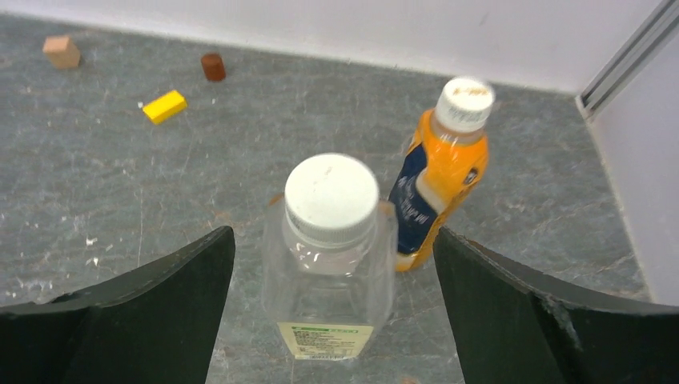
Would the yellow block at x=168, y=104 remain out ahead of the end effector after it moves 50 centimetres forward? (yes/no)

No.

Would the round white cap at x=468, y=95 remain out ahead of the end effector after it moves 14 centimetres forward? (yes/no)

No.

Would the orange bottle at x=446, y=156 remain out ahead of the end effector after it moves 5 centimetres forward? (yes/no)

Yes.

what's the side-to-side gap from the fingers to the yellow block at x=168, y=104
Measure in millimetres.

222 millimetres to the left, roughly.

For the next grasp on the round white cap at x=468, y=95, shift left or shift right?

Pretty sure it's right.

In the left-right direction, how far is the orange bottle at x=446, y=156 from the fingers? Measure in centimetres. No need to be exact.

It's 7 centimetres to the right.

